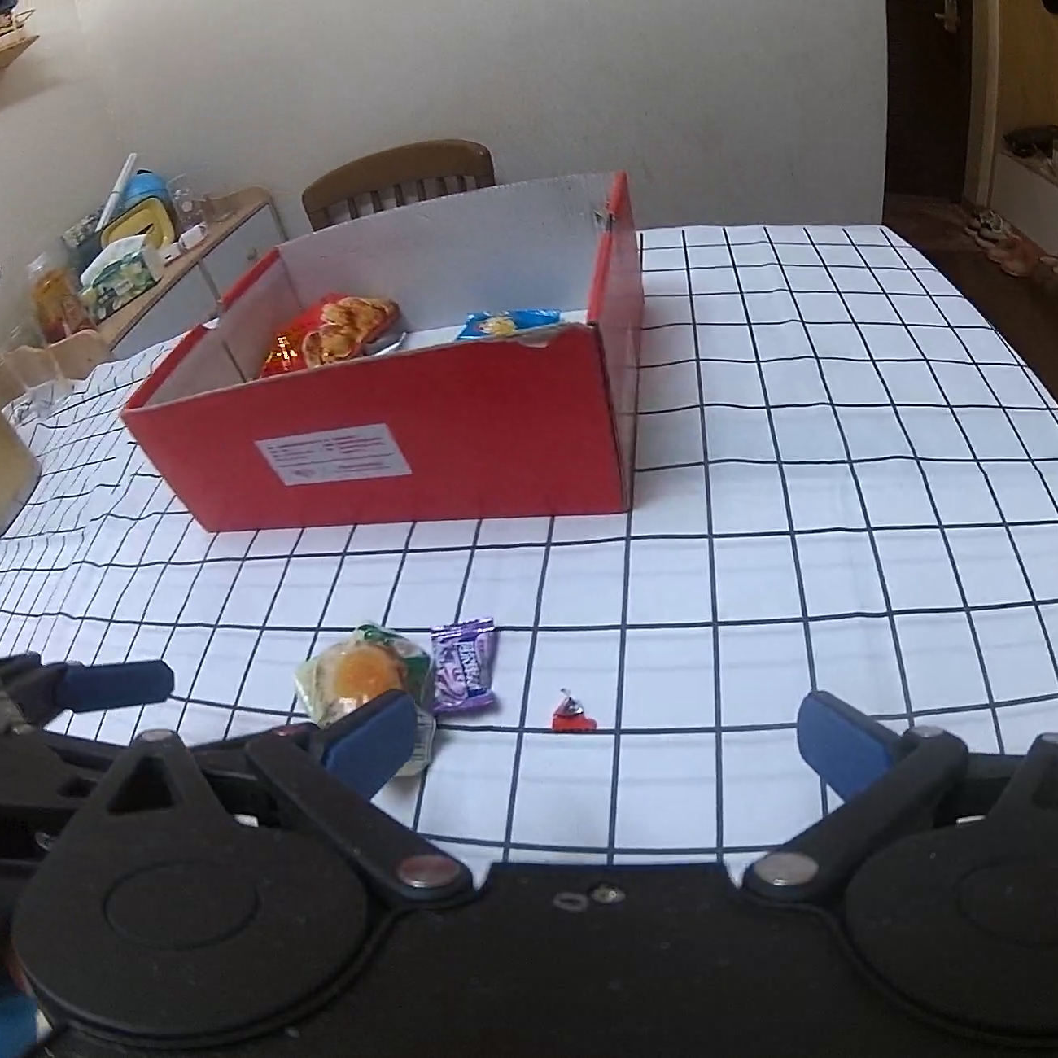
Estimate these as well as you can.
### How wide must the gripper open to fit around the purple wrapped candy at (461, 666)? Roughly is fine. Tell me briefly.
Around 26 mm across.

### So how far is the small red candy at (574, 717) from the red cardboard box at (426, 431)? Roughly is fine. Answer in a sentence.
It's about 139 mm.

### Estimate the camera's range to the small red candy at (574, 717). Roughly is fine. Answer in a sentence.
I'd say 235 mm.

